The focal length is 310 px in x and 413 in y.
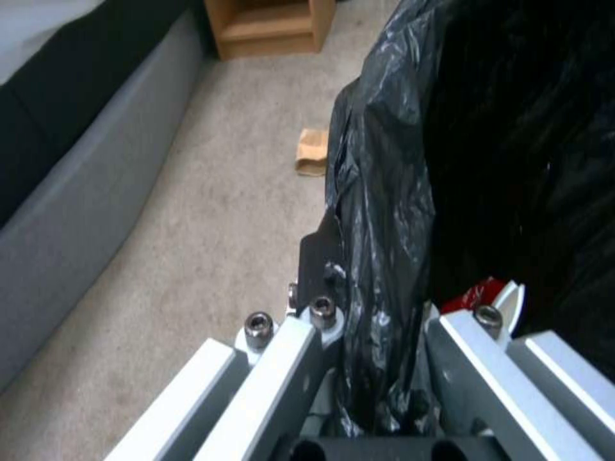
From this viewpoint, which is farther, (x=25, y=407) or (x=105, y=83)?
(x=105, y=83)

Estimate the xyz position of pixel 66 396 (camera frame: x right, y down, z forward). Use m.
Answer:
(-0.398, 0.203, 0.513)

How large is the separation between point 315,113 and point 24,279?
671 millimetres

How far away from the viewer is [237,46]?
1.104m

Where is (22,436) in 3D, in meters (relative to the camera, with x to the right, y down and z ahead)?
(-0.448, 0.240, 0.490)

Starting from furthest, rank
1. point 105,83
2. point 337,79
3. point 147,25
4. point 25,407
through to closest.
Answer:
point 337,79, point 147,25, point 105,83, point 25,407

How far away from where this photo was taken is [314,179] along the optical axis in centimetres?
69.8

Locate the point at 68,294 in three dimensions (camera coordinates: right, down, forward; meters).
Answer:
(-0.466, 0.089, 0.605)

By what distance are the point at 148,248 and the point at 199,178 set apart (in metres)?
0.183

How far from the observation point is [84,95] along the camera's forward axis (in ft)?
2.024

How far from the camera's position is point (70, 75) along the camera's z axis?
0.585 meters

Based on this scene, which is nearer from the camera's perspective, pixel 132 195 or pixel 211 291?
pixel 211 291

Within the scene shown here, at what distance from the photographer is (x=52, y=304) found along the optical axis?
0.583 metres

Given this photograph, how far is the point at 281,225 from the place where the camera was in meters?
0.641

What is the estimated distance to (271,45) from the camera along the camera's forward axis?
1.076m

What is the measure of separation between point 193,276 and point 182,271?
2.9cm

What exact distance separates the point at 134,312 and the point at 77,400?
133mm

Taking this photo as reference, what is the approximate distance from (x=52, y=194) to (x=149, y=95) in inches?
12.37

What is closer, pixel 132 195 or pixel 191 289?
pixel 191 289

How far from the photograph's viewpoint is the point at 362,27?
1087 mm

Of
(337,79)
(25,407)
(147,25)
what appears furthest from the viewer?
(337,79)

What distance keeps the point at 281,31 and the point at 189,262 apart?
0.703 meters

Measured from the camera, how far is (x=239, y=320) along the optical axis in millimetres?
537
